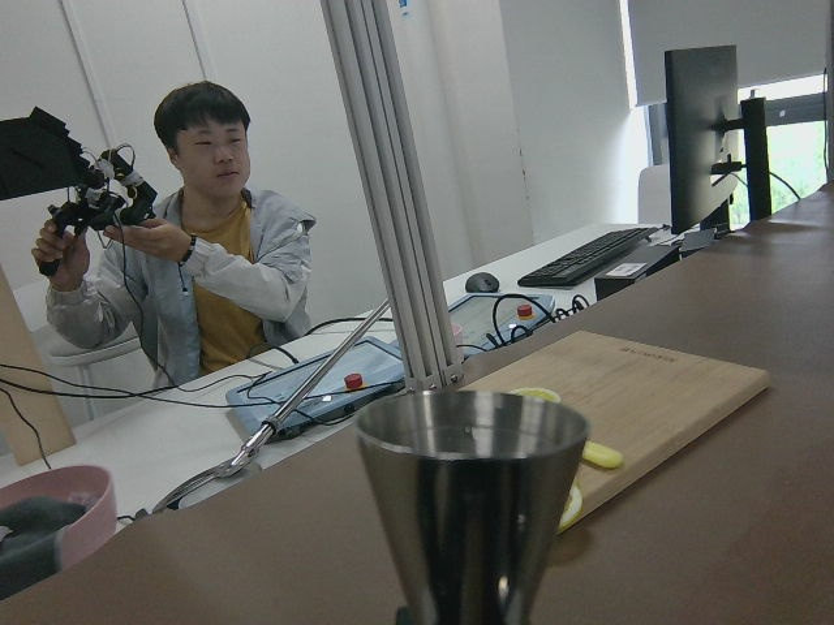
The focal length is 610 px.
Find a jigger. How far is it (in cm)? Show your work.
Location: (471, 469)
Edge pixels: (378, 507), (562, 507)
Apparent size = 562 - 378 = 184 px
Actual size ≈ 3.9 cm
Distance = focal length · actual size / apparent size = 610 · 3.9 / 184 = 12.9 cm
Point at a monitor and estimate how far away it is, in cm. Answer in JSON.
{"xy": [705, 117], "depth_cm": 114.6}
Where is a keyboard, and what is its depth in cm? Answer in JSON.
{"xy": [571, 267], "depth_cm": 141.3}
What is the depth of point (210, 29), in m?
2.374
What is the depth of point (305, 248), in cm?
147.0
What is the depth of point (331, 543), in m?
0.490
